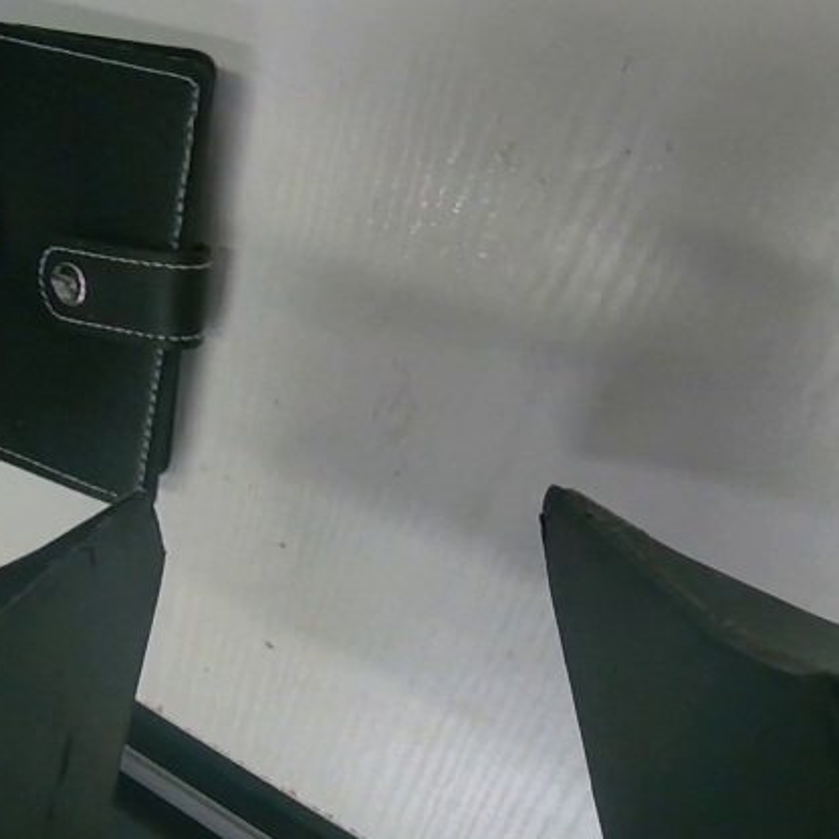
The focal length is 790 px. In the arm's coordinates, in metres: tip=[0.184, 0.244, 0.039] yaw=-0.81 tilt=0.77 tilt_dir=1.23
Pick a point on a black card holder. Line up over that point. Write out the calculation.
Black card holder: at (73, 132)
Going straight down, the gripper lands at: (412, 464)
Error right in the picture ≈ -0.073 m
Error up in the picture ≈ 0.074 m
Picture right, in the arm's axes = (cos(yaw), sin(yaw)) = (cos(-0.81), sin(-0.81)) = (0.689, -0.724)
Picture up, in the arm's axes = (-sin(yaw), cos(yaw)) = (0.724, 0.689)
Move = error right * picture right + error up * picture up = -0.073 * (0.689, -0.724) + 0.074 * (0.724, 0.689) = (0.003, 0.104) m
New position = tip + move = (0.184, 0.244) + (0.003, 0.104) = (0.187, 0.348) m
Distance to move = sqrt(0.003^2 + 0.104^2) = 0.104 m
Lined up before the move (within 0.02 m)? 0.104 >= 0.02, so no
